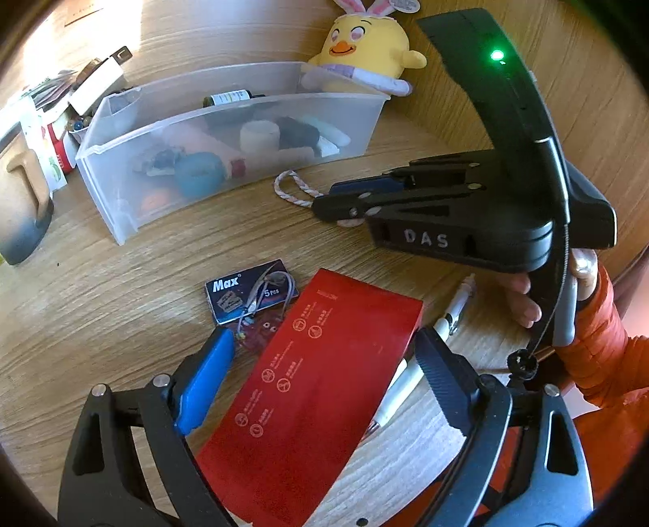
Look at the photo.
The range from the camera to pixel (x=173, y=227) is 15.4 cm.
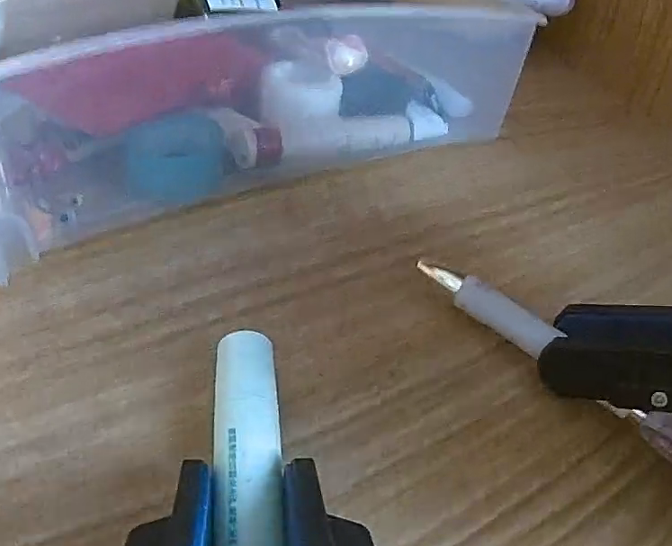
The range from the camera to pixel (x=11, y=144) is 13.7 cm.
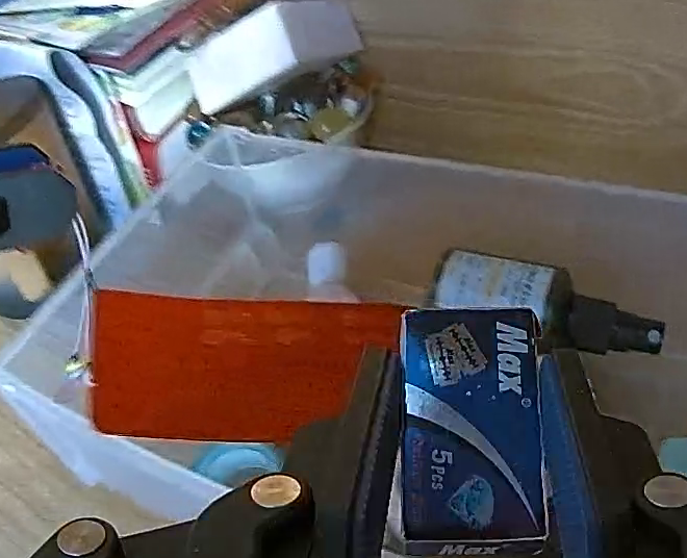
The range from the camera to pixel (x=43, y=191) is 15.2 cm.
